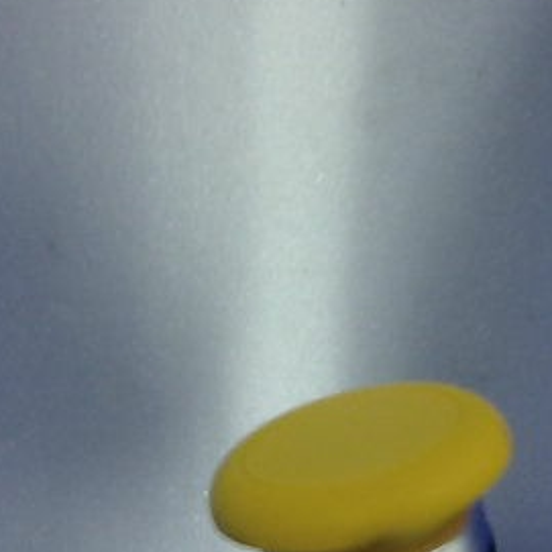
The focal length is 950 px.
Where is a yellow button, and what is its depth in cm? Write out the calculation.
Position in the image: (359, 477)
Endpoints: (213, 505), (509, 451)
Apparent size = √((509 − 213)² + (505 − 451)²) = 301 px
True size ≈ 4.3 cm
Depth = focal length × true size ÷ apparent size = 950 × 4.3 ÷ 301 = 13.6 cm
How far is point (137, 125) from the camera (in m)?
0.191
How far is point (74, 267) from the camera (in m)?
0.195
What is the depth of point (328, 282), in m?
0.205
